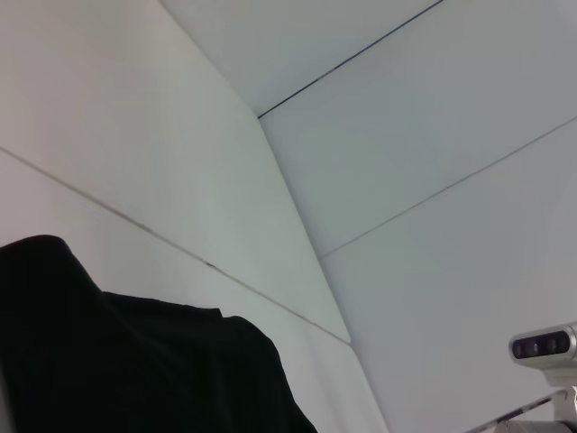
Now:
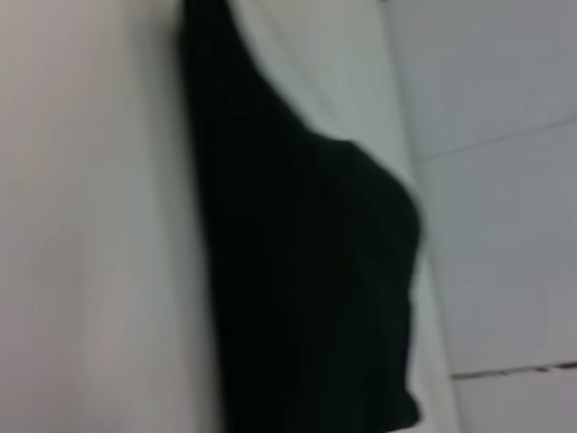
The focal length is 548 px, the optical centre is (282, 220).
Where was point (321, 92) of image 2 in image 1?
[199, 257]
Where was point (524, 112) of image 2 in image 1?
[400, 192]
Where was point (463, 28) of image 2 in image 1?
[329, 129]
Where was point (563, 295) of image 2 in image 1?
[482, 354]
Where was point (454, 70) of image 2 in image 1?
[332, 168]
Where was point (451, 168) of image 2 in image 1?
[353, 257]
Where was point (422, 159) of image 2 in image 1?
[326, 254]
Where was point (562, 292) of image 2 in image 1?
[480, 351]
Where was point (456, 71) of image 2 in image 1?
[333, 169]
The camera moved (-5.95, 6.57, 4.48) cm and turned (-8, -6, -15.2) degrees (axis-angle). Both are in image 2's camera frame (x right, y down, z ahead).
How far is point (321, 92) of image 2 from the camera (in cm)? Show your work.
Match in image 1: (199, 257)
Lens distortion: small
With the camera's turn undone = (199, 257) rotated by (8, 6, 15.2) degrees = (260, 166)
Disparity in y = 166 - 92 = 74 px
Pixels from centre = 166 - 220 = -54 px
Depth = (focal length * move down - pixels from centre * move ahead) / disparity = (548 * 6.57 - (-54) * 4.48) / 74 = (3600.36 - (-241.92)) / 74 = 3842.28 / 74 = 51.9 cm
